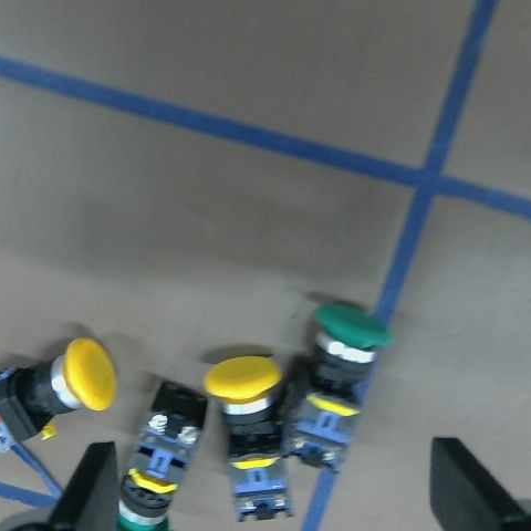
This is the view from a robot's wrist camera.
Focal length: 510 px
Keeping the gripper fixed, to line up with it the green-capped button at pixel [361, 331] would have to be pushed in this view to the left.
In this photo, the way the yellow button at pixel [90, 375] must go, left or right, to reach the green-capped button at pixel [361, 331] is right.
